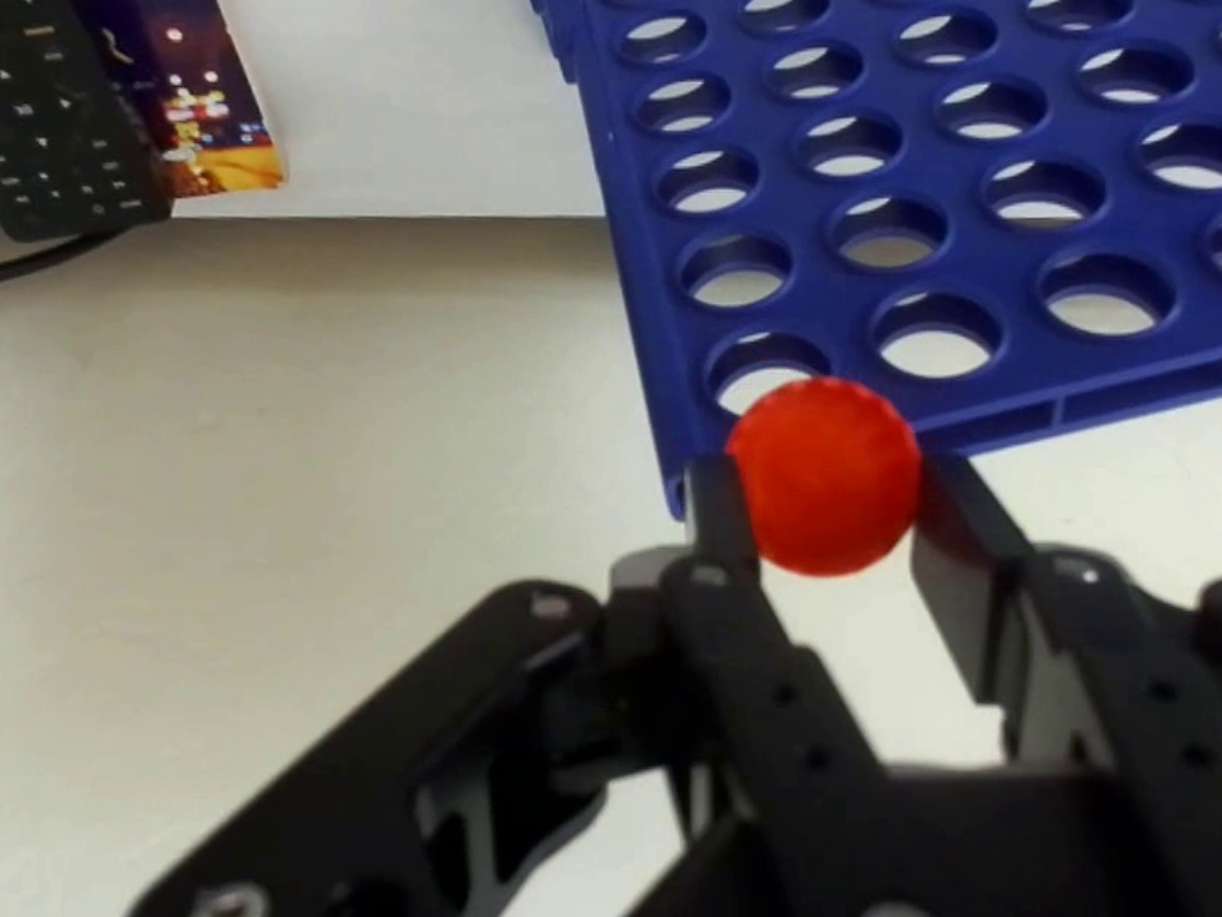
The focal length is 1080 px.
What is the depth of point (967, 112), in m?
0.265
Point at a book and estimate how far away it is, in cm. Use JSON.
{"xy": [163, 31], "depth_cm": 33.6}
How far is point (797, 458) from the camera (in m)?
0.169
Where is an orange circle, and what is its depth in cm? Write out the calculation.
Pixel: (824, 476)
Edge pixels: (802, 379), (860, 570)
Span in pixels = √((860 - 802)² + (570 - 379)²) = 200 px
True span ≈ 3.1 cm
Distance = focal length · true span / span in pixels = 1080 · 3.1 / 200 = 16.7 cm
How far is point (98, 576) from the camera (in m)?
0.379
